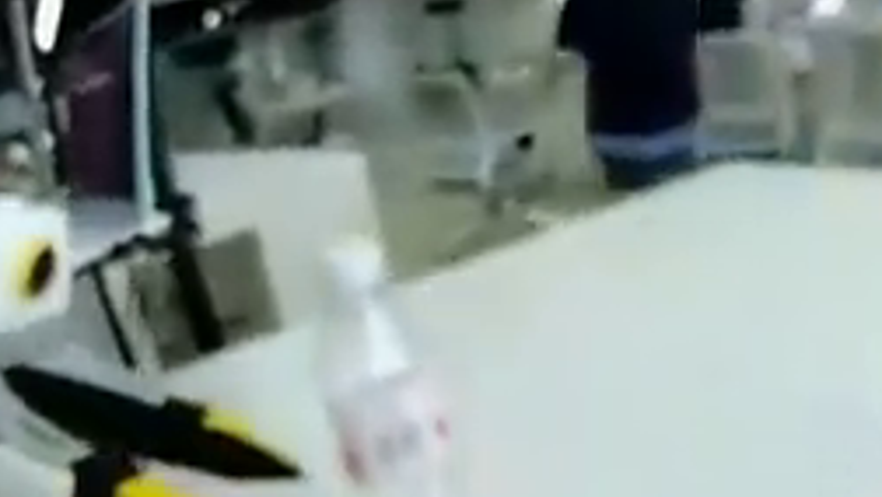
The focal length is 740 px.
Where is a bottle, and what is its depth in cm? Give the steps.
Location: (383, 404)
Edges: (334, 432), (443, 409)
Size in the image = sqrt((443 - 334)**2 + (432 - 409)**2) = 111 px
Physical size ~ 5.3 cm
Distance from the camera = focal length * physical size / size in the image = 740 * 5.3 / 111 = 35.3 cm
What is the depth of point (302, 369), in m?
0.673
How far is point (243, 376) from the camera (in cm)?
67.9
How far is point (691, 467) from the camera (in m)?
0.417
